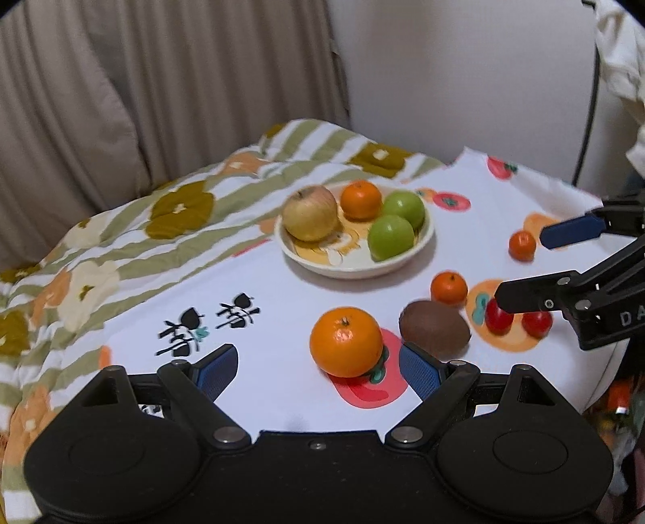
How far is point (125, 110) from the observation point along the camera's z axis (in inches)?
31.87

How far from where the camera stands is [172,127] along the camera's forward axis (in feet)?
3.504

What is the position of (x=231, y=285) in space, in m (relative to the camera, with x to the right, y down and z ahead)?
(-0.107, 0.007, 0.365)

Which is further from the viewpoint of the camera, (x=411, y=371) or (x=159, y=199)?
(x=159, y=199)

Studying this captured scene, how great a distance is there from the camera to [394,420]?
21.6 cm

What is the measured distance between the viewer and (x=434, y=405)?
0.238ft

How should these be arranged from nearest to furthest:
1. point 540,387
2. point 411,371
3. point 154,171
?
point 540,387, point 411,371, point 154,171

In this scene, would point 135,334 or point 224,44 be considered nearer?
point 135,334

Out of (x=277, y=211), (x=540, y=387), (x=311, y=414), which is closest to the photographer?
(x=540, y=387)

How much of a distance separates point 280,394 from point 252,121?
135.5 cm

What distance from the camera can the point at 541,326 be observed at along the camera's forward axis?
22.7cm

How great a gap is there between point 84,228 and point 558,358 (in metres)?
1.432

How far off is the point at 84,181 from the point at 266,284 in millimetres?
1155

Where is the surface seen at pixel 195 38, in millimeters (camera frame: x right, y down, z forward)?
(-520, -1026, 888)

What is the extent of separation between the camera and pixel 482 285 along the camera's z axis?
30.0 centimetres

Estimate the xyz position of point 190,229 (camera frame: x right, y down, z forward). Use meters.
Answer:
(-0.386, -0.152, 0.845)

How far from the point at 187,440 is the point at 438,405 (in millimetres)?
65

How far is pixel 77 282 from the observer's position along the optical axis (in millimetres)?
722

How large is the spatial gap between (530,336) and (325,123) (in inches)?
44.02

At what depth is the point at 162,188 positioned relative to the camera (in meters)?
1.109

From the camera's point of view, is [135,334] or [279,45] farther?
[279,45]

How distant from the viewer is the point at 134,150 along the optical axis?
91.7 centimetres

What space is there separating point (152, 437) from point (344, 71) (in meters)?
1.613
